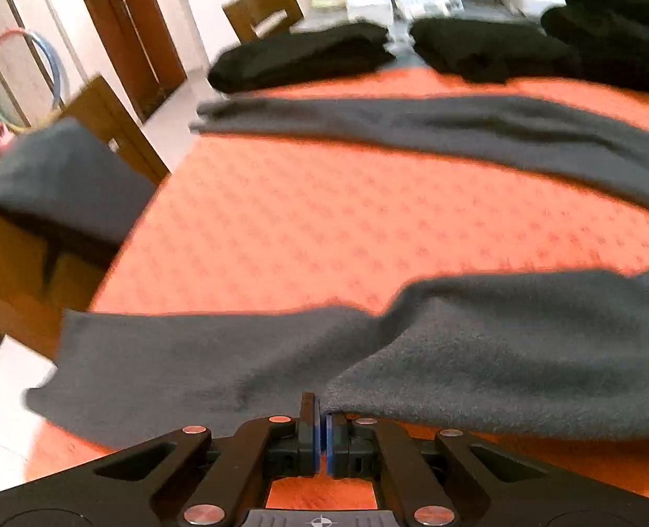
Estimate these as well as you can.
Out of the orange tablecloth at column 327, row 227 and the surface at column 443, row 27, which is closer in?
The orange tablecloth at column 327, row 227

